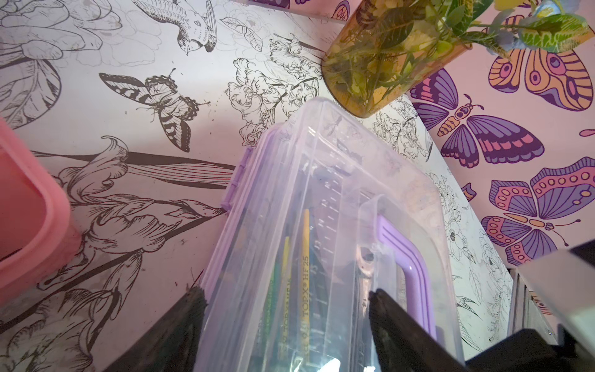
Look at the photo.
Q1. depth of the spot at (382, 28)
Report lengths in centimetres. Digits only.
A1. 29.1

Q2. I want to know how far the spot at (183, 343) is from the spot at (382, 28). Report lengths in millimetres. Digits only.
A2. 376

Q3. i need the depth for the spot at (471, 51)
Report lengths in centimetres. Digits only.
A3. 47.0

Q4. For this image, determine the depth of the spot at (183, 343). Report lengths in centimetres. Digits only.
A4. 8.0

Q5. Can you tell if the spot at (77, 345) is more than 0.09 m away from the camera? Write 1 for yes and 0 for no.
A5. 1

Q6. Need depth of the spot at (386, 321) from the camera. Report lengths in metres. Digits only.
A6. 0.079

